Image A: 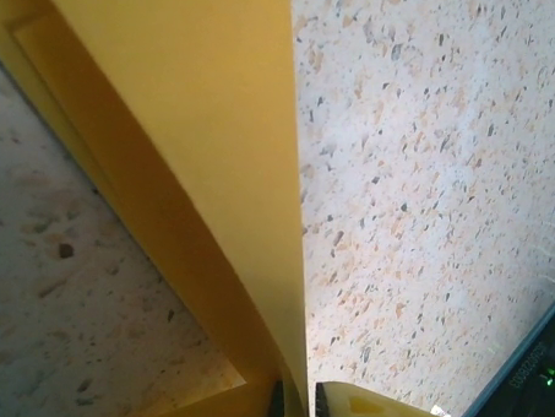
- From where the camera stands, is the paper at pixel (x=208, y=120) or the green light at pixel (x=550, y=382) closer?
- The paper.
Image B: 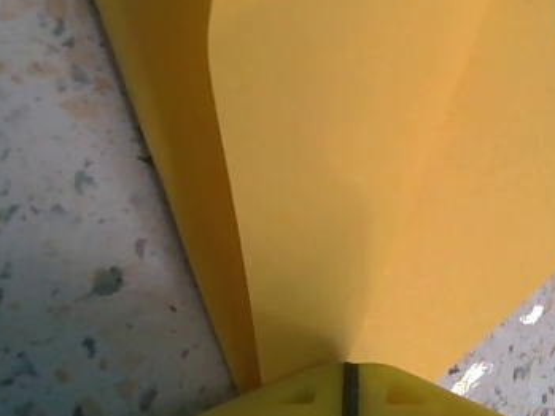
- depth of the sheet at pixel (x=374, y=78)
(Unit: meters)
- Around 0.094m.
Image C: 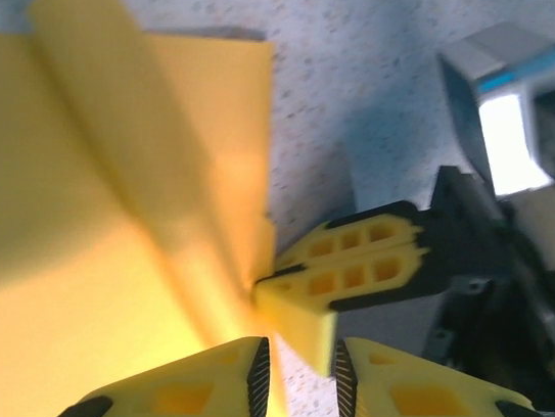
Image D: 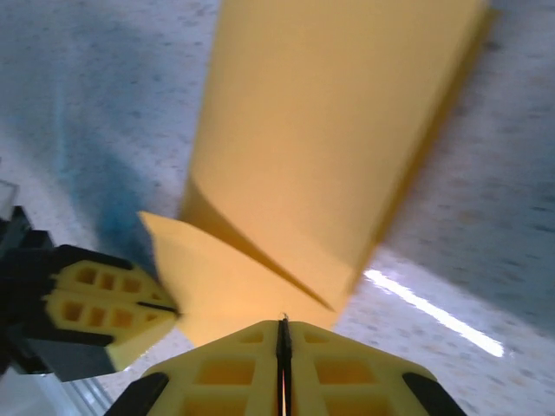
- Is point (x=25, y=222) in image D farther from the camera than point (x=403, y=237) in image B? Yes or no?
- Yes.
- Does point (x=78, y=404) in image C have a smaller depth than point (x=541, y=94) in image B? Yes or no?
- Yes.
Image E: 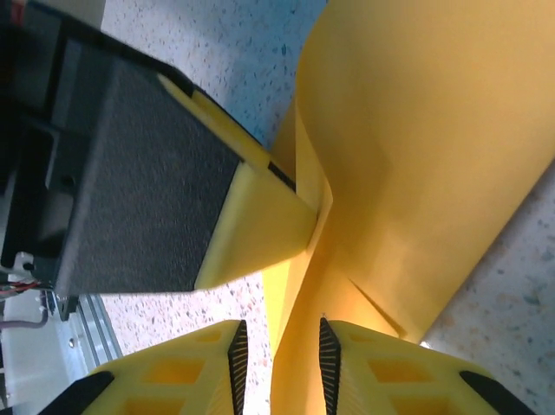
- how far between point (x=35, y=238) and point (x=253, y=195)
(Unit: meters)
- Around 0.063m.
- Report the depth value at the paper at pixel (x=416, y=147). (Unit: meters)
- Around 0.105m.
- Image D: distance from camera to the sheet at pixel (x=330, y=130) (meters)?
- Around 0.117m.
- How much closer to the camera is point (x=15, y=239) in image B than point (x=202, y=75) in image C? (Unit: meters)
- 0.048m.
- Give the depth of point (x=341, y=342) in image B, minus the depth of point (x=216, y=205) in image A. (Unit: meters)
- 0.028m.
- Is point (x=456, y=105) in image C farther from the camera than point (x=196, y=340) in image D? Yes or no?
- No.
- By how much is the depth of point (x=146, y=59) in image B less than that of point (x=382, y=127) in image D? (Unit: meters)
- 0.032m.
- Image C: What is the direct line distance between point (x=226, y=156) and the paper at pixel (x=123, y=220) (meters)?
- Around 0.037m.
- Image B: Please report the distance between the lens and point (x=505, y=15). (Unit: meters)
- Around 0.111m.
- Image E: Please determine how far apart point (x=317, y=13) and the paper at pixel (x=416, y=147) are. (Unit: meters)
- Around 0.073m.
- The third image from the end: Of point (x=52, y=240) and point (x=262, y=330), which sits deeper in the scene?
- Point (x=262, y=330).
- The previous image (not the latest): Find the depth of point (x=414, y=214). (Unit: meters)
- Around 0.106m.
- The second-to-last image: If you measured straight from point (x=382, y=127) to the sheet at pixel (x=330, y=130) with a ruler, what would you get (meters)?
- Around 0.018m.
